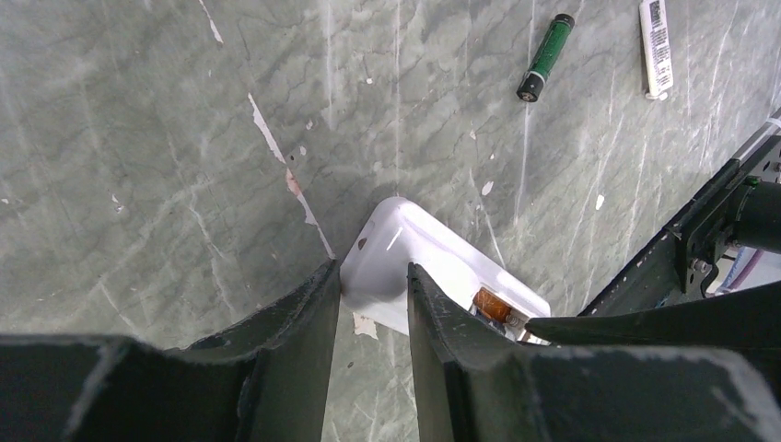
**Question:** Fingertips: closer than 20 cm to the battery located at x=562, y=23? True or false?
**Answer:** True

